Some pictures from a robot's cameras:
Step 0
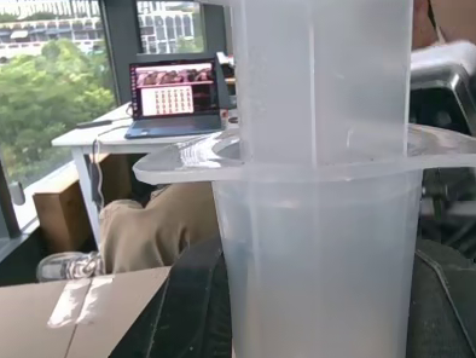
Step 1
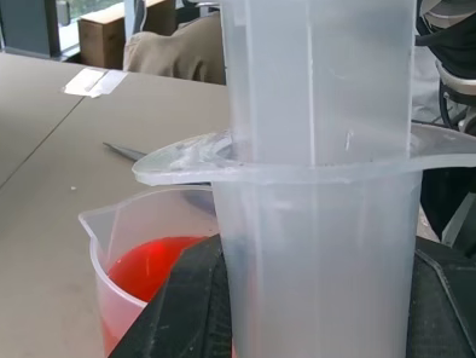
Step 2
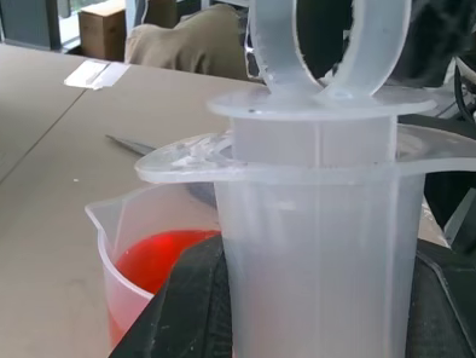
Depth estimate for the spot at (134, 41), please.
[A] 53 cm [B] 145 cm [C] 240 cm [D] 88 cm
[D] 88 cm
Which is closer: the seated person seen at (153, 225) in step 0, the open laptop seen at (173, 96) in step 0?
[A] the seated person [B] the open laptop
[A] the seated person
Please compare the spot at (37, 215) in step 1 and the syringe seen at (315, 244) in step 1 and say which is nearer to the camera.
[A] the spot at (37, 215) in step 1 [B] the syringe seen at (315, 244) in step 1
[B] the syringe seen at (315, 244) in step 1
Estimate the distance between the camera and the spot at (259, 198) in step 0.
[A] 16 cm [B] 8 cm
[B] 8 cm
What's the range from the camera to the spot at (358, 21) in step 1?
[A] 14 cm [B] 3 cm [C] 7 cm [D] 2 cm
[C] 7 cm
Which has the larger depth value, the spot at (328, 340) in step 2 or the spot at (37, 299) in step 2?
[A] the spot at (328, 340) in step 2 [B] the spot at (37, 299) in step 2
[B] the spot at (37, 299) in step 2
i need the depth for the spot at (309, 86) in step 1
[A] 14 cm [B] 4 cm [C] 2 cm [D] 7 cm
[D] 7 cm
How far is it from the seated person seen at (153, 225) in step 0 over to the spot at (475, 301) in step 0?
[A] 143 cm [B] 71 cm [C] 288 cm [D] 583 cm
[B] 71 cm
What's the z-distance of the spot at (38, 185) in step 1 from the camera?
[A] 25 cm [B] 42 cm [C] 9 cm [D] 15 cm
[B] 42 cm
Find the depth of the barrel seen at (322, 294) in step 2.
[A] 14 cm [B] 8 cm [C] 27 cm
[B] 8 cm
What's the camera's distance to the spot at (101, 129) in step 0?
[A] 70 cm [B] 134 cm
[B] 134 cm
